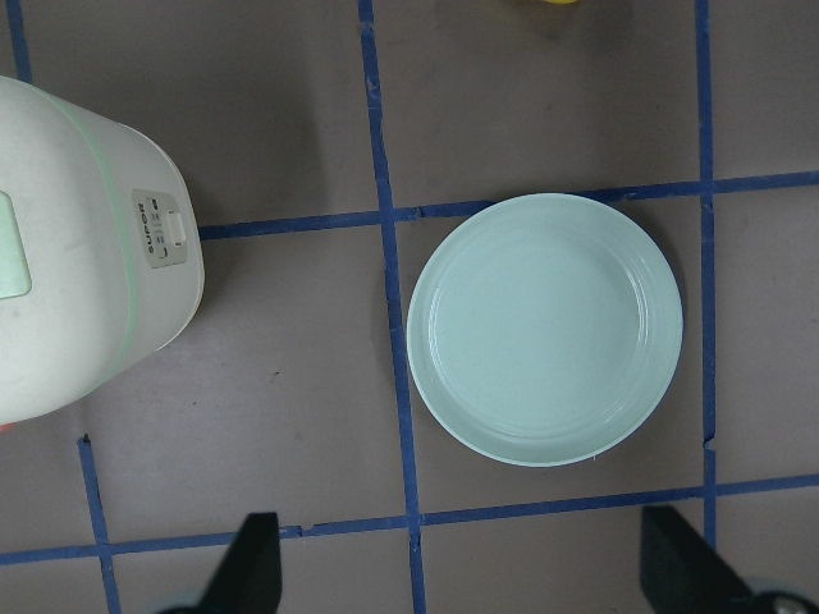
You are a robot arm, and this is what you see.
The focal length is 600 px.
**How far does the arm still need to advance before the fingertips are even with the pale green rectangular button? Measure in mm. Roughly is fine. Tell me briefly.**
About 102 mm, forward only.

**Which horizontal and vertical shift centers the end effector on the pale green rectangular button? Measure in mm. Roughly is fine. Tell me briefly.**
Jog 183 mm left and 58 mm up.

